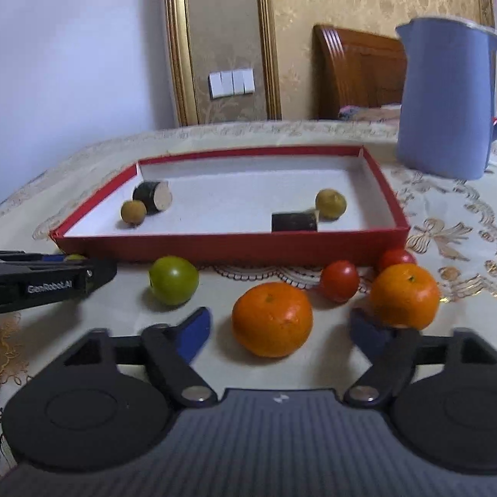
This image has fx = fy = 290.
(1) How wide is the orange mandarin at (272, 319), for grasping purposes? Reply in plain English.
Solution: Probably around 4.4 cm.
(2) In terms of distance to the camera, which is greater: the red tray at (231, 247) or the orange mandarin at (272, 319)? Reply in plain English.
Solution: I'd go with the red tray.
